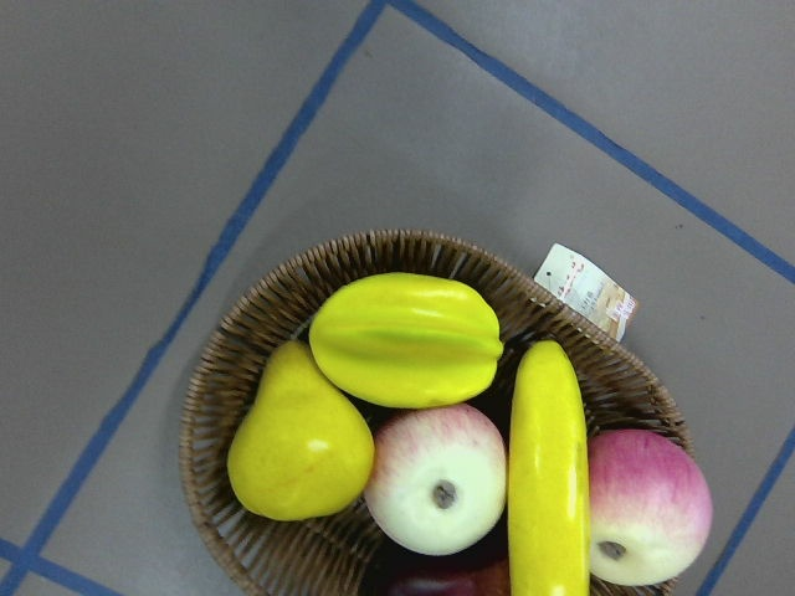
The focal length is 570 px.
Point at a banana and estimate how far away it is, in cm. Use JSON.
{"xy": [548, 453], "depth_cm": 28.4}
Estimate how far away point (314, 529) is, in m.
0.347
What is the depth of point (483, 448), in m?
0.293
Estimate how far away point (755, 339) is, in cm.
39.5
